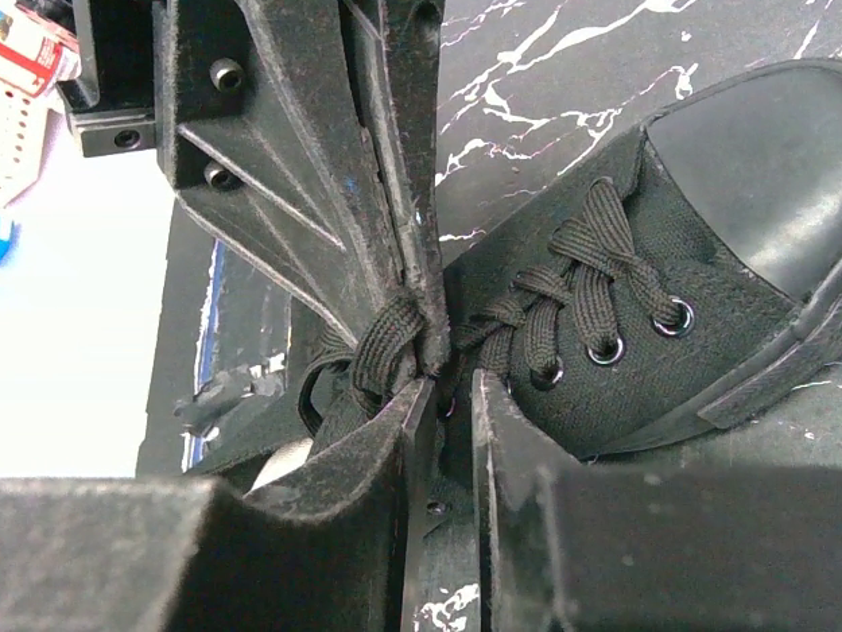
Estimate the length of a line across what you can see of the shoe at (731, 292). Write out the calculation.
Physical size ≈ 8.1 cm
Opposite edges: (622, 135), (796, 385)
Apparent size = sqrt((796 - 622)^2 + (385 - 135)^2) = 305 px
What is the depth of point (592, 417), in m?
0.141
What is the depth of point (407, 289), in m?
0.133
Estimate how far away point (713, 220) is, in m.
0.135
